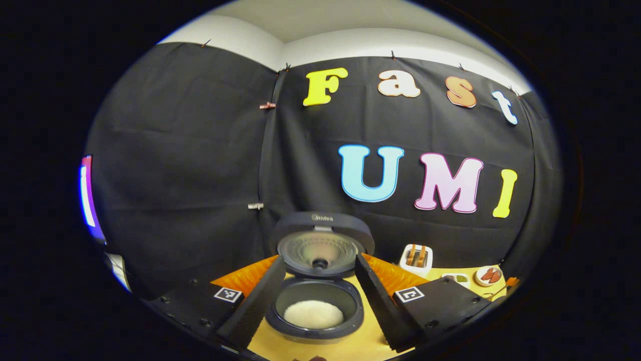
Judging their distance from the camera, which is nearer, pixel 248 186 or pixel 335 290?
pixel 335 290

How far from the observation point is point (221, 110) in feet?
2.225

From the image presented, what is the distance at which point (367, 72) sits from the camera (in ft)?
2.458

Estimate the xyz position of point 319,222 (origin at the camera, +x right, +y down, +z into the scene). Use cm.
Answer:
(-0.4, 7.8, 27.6)

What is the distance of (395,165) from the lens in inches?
28.35

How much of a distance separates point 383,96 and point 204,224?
1.258m

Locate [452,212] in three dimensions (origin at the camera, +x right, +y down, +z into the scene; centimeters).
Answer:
(64.8, 16.1, 58.0)

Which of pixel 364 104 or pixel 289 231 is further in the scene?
pixel 364 104

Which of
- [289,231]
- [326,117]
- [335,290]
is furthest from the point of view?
[326,117]

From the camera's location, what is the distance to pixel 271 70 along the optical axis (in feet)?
2.988

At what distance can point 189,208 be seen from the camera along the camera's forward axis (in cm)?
58.5

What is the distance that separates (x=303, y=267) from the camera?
1.246 ft

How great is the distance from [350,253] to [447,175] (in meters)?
0.643

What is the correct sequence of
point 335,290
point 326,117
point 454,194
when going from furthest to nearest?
point 326,117 > point 454,194 > point 335,290

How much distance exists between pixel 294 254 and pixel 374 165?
0.607 meters

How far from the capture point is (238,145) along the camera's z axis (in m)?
0.823

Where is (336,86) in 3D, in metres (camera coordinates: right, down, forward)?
(0.093, -0.687, 0.826)

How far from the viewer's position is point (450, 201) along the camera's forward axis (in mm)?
588

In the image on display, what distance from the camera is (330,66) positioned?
33.69 inches

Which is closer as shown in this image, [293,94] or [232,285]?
[232,285]

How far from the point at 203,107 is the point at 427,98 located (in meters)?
1.204

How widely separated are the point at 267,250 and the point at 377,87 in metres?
1.376

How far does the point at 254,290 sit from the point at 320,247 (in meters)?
0.298
